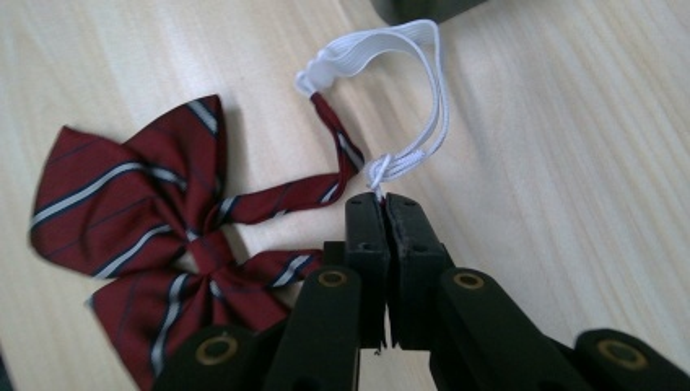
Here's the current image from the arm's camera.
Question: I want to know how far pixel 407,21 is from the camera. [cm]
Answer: Approximately 13.4 centimetres.

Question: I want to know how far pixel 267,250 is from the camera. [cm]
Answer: Approximately 15.3 centimetres.

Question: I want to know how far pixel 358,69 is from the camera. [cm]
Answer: Approximately 15.4 centimetres.

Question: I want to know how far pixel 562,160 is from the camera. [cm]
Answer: Approximately 14.7 centimetres.

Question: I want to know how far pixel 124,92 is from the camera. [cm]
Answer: Approximately 16.8 centimetres.

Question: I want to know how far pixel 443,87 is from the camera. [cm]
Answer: Approximately 15.0 centimetres.

